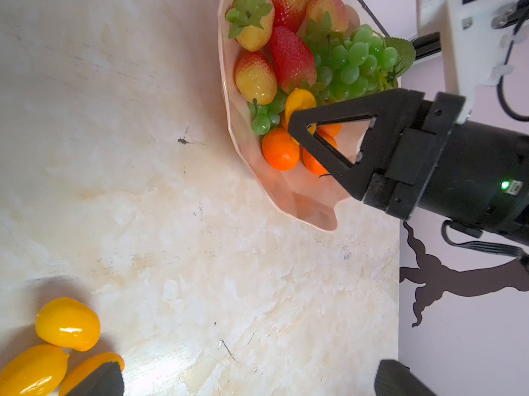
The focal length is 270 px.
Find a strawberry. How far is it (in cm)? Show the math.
Position in the image: (292, 56)
Edge pixels: (273, 61), (312, 54)
Size in pixels = √((312 − 273)² + (61 − 54)²) = 40 px
Physical size ≈ 3.5 cm
Distance = focal length × physical size ÷ size in pixels = 270 × 3.5 ÷ 40 = 23.6 cm
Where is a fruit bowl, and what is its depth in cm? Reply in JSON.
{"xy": [305, 194], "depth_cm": 30.2}
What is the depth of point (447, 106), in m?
0.139
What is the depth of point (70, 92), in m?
0.171
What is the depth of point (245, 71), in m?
0.233
